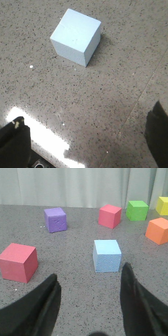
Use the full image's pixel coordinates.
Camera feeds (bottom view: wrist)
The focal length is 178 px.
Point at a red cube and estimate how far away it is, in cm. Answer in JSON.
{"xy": [17, 262], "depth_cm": 36.7}
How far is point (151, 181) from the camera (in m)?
0.738
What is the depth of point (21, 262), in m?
0.366
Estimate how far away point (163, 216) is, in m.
0.737
